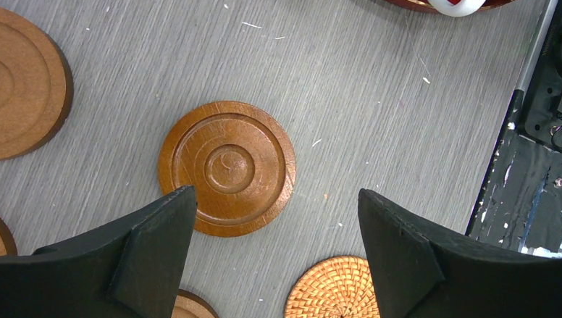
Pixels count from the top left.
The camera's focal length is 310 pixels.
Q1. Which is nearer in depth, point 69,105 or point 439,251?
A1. point 439,251

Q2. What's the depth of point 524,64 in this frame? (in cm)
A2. 31.7

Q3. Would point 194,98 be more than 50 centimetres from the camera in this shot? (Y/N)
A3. N

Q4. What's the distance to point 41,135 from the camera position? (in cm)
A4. 22.3

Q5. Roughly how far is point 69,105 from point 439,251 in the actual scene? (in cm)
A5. 26.0

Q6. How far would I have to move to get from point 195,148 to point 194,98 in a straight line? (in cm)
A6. 4.2

